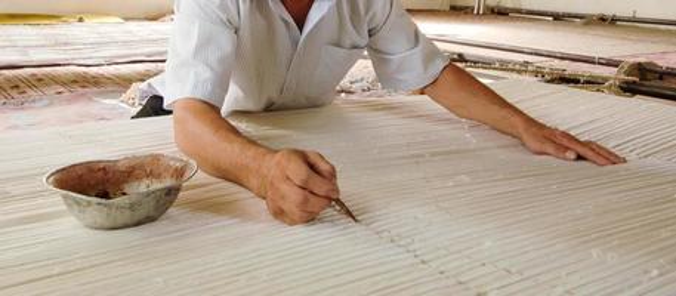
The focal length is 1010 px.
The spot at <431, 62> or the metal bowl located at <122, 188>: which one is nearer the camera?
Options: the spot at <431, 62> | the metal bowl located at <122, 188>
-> the metal bowl located at <122, 188>
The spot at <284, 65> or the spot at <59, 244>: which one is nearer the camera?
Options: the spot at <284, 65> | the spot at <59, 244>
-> the spot at <59, 244>
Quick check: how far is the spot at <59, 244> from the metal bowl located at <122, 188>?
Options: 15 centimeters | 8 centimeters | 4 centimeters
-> 15 centimeters
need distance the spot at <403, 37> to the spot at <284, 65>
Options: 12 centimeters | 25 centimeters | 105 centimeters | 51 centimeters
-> 25 centimeters
